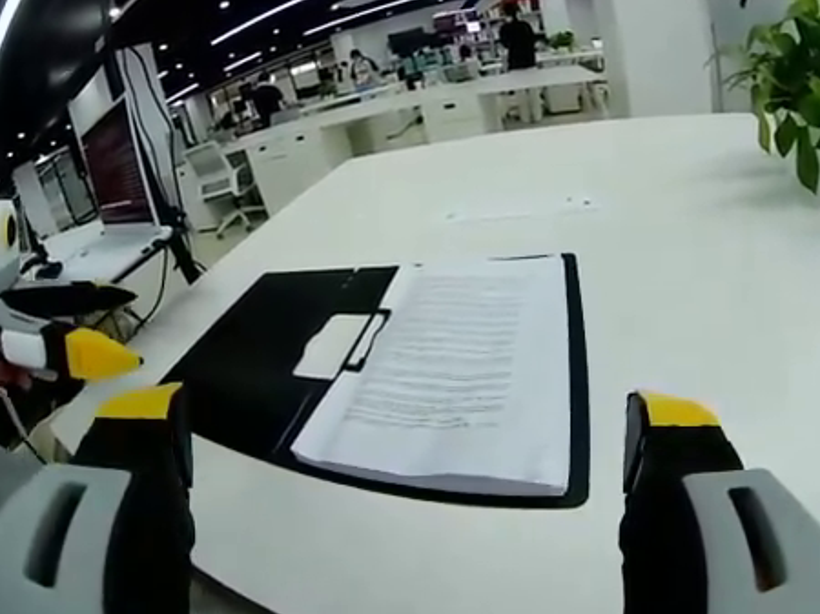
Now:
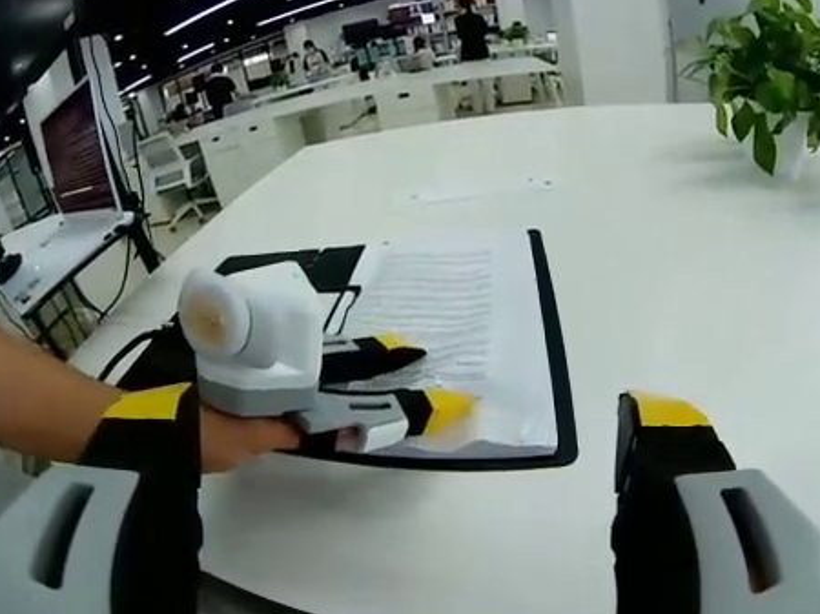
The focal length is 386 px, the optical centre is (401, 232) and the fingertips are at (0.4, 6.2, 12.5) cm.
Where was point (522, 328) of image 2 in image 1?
[547, 360]
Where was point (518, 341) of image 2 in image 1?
[542, 373]
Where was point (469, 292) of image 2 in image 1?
[497, 319]
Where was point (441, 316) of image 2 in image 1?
[467, 343]
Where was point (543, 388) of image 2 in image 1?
[562, 425]
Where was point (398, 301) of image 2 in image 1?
[425, 326]
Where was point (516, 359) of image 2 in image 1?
[538, 393]
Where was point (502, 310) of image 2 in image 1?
[528, 340]
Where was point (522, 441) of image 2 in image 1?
[535, 478]
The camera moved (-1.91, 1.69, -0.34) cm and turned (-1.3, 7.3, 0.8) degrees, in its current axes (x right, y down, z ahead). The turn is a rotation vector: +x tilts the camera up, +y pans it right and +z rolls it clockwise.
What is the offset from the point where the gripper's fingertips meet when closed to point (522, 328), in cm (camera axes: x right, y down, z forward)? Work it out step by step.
Match in image 1: (547, 360)
Lens distortion: too large to triangulate
Depth: about 31.8 cm
Right of the camera: about 10.5 cm
Down from the camera: about 8.4 cm
From the fingertips = (right, down, depth) - fingertips = (10.5, 8.4, 31.8) - (0.4, 6.2, 12.5) = (10.1, 2.2, 19.3) cm
If I closed now, would that point be between the fingertips? no
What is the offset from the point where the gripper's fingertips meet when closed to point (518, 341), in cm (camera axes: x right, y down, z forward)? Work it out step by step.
Match in image 1: (542, 373)
Lens distortion: too large to triangulate
Depth: about 30.6 cm
Right of the camera: about 9.9 cm
Down from the camera: about 9.2 cm
From the fingertips = (right, down, depth) - fingertips = (9.9, 9.2, 30.6) - (0.4, 6.2, 12.5) = (9.5, 3.0, 18.1) cm
If I closed now, would that point be between the fingertips? no
